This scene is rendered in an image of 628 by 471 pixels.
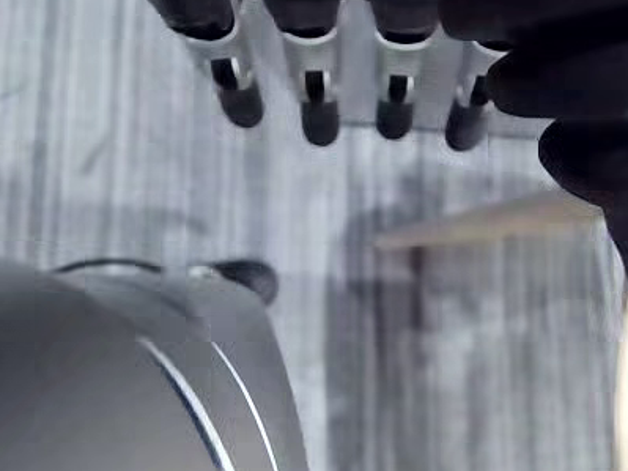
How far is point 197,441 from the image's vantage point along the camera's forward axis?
91 mm

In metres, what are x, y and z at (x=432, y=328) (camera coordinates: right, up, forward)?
(0.150, -0.117, 0.591)

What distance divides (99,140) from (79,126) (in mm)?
25

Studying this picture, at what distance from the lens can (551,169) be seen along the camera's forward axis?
0.210 ft

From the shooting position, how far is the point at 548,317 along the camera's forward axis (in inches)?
24.75

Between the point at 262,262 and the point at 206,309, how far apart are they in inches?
16.44

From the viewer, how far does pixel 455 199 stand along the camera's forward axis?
0.618m

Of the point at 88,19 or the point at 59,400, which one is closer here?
the point at 59,400

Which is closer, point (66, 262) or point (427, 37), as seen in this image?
point (427, 37)

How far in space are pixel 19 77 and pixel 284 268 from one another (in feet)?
1.124

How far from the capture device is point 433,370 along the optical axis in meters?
0.585

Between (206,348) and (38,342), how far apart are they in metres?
0.041

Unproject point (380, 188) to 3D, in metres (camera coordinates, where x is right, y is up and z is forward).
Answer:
(0.085, 0.061, 0.598)

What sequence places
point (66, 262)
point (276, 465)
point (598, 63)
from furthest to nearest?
point (66, 262), point (276, 465), point (598, 63)

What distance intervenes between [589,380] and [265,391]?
65.4cm

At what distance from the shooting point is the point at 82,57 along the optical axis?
0.538 meters

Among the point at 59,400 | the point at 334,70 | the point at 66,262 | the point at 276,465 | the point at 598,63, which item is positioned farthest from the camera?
the point at 66,262

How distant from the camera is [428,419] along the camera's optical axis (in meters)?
0.577

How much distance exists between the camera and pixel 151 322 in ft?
0.353

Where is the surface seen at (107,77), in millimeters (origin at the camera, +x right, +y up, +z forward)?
(-225, 173, 540)

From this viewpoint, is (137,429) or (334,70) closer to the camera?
(137,429)

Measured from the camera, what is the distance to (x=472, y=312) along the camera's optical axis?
60.5 cm

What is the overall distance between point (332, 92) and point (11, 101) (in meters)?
0.487
